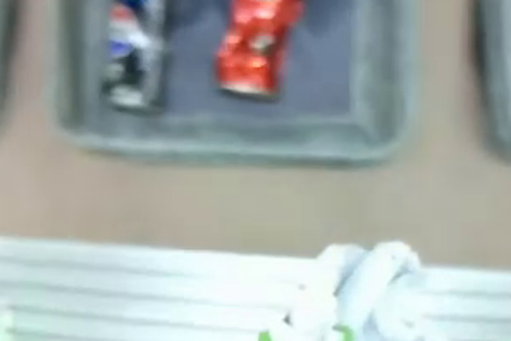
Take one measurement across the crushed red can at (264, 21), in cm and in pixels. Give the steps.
Actual span ≈ 5.2 cm
Edges: (231, 14), (292, 27)
Span in the image = sqrt((292 - 231)^2 + (27 - 14)^2) = 62 px
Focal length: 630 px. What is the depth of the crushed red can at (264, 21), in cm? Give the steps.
Distance from the camera = focal length * actual span / span in the image = 630 * 5.2 / 62 = 52.8 cm
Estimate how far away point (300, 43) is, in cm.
53.8
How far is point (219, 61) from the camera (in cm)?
50.2
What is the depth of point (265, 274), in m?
0.712
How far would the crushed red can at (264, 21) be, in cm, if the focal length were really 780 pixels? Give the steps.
Distance from the camera = focal length * actual span / span in the image = 780 * 5.2 / 62 = 65.4 cm
